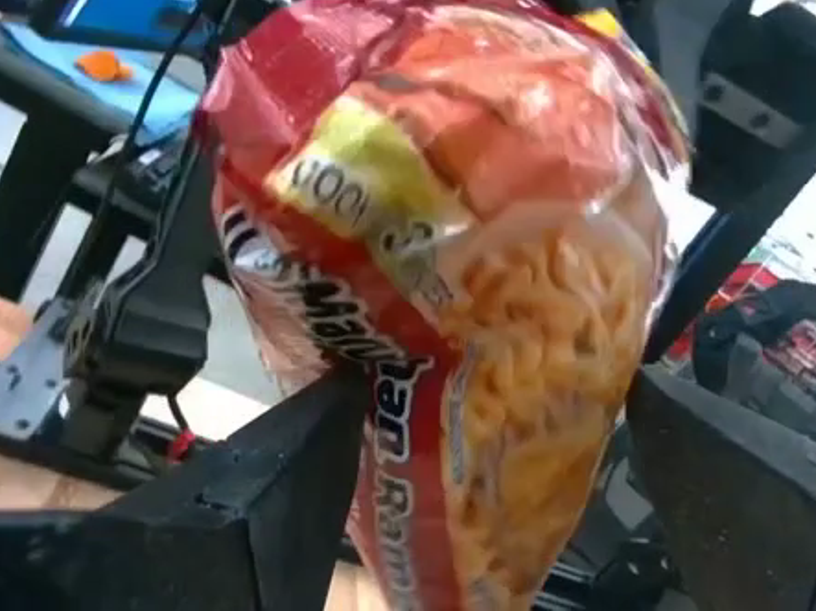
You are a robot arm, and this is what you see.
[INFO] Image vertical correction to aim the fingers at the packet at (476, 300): up
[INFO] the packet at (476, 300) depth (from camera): 8.4 centimetres
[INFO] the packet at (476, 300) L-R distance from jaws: left by 0.5 centimetres
